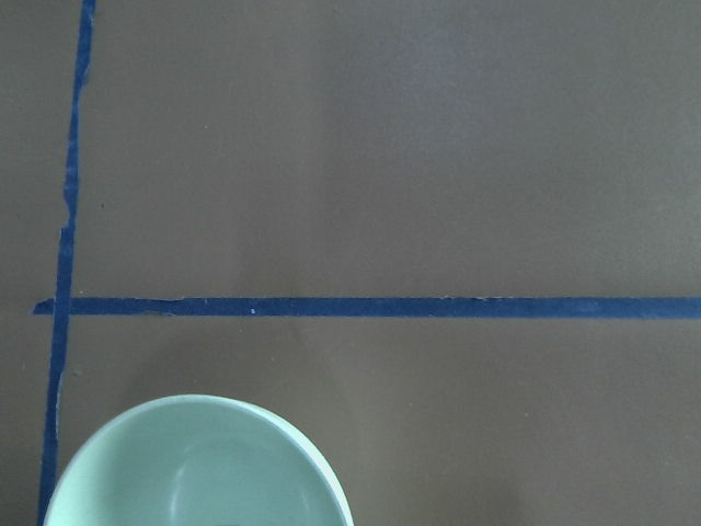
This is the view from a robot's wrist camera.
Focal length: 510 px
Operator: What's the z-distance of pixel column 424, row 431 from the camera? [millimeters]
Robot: 249
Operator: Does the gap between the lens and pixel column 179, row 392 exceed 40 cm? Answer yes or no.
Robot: no
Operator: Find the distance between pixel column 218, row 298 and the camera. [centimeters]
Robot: 27.3
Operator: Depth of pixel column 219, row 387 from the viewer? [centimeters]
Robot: 26.8
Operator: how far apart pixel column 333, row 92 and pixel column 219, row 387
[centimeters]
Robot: 17.0
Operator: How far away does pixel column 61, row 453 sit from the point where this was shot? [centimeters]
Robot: 27.8
